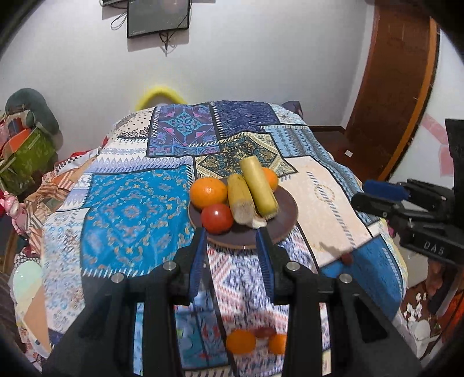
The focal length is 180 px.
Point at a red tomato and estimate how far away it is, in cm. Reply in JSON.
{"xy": [217, 217], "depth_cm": 25.2}
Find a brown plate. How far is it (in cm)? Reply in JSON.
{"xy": [286, 216], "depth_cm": 29.7}
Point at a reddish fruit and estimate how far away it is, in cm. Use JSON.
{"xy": [264, 331], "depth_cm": 17.1}
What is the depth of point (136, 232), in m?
0.262
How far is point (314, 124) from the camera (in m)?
1.772
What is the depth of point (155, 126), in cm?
45.5
